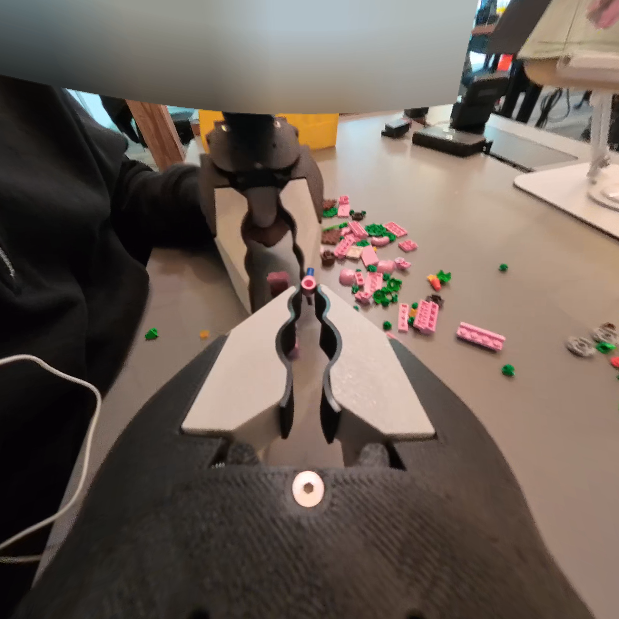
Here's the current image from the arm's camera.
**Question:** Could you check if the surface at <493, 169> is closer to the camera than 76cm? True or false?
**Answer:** True

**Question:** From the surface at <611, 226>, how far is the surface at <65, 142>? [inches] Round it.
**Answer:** 23in

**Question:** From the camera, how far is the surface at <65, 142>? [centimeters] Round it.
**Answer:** 25cm

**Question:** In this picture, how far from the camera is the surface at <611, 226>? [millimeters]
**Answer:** 296mm

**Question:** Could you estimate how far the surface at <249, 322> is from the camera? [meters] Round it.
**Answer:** 0.10m

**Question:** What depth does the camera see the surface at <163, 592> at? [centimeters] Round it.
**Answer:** 4cm

